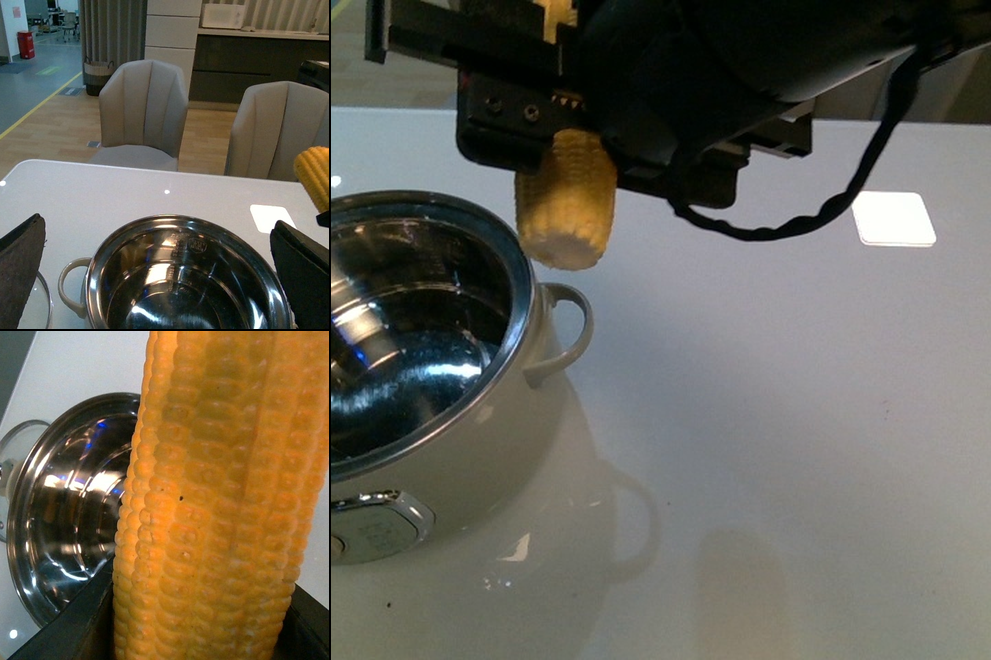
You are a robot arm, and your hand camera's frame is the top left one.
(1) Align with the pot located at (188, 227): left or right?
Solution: right
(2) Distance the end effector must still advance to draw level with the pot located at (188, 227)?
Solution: 9.1 inches
